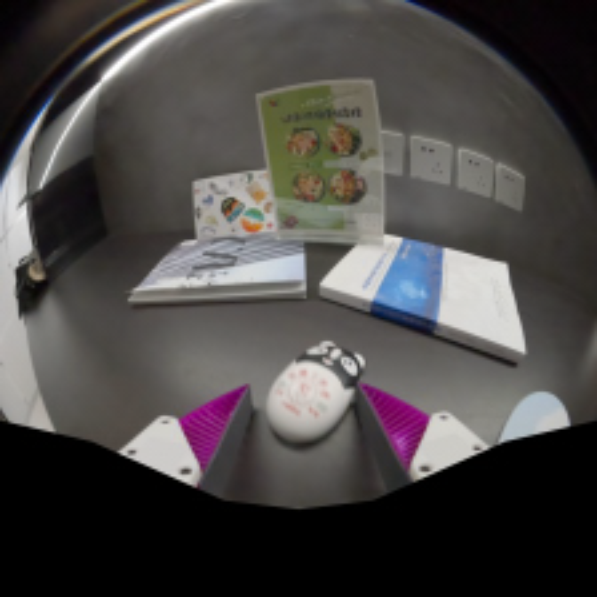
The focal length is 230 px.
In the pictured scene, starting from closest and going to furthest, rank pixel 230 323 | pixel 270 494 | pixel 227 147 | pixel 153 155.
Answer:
pixel 270 494 < pixel 230 323 < pixel 227 147 < pixel 153 155

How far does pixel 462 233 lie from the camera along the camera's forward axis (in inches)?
15.53

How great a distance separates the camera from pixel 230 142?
435 millimetres

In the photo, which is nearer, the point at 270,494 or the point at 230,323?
the point at 270,494

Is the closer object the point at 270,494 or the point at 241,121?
the point at 270,494

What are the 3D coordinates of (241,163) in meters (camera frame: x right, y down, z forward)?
(-0.133, -0.309, 0.462)

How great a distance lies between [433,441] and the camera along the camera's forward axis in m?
0.072

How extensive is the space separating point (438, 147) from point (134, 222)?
935mm

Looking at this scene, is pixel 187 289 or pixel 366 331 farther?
pixel 187 289

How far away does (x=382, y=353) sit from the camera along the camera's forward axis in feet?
0.767

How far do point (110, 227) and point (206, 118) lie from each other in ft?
2.250

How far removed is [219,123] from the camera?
16.15 inches

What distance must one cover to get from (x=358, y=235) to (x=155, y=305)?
373 mm

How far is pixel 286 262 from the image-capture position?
37.8 cm

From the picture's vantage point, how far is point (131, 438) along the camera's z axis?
147mm

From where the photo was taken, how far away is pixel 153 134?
1.477 feet

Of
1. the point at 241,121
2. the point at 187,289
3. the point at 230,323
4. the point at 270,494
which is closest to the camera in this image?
the point at 270,494

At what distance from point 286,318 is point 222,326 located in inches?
3.22

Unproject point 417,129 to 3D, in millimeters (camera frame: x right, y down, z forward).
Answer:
(227, -323, 311)

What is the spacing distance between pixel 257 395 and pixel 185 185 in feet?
1.921

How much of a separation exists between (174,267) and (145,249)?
0.266 m

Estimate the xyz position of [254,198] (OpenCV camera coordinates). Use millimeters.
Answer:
(-97, -218, 474)

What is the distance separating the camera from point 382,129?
0.337m
